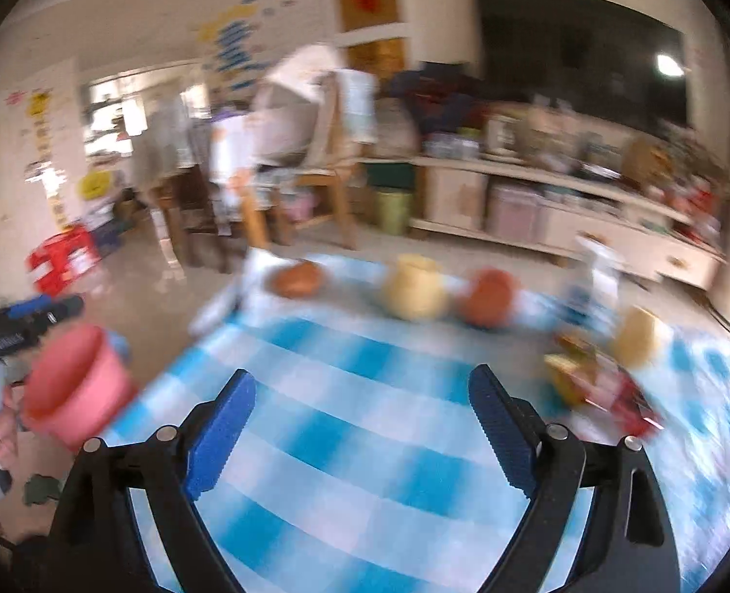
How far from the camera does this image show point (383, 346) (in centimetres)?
34.8

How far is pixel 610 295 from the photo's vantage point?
227 millimetres

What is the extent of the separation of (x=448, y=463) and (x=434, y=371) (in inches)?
4.23

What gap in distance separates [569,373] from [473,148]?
1.198 m

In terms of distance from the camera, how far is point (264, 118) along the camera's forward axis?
3.703 feet

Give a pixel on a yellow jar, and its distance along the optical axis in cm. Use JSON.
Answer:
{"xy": [417, 289], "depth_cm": 33.8}

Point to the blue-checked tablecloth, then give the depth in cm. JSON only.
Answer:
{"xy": [356, 401], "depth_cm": 28.8}

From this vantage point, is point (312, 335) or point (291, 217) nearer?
point (312, 335)

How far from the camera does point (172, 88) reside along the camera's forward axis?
9.620ft

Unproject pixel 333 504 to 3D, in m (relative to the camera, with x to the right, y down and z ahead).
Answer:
(-0.025, 0.172, 0.201)

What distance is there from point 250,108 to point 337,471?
1.555m

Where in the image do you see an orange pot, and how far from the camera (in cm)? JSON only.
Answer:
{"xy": [489, 297], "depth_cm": 32.1}

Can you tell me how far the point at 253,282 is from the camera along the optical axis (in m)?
0.447

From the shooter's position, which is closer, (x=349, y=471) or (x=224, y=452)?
(x=224, y=452)

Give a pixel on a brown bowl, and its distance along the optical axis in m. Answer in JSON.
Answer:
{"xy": [298, 277], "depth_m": 0.426}

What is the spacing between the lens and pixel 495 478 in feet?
0.663

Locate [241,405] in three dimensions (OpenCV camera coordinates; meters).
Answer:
(-0.043, 0.039, 0.093)

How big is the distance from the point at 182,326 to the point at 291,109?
1113 millimetres

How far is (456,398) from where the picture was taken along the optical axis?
0.278 m

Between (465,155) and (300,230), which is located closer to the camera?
(465,155)

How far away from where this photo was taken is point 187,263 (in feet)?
5.405
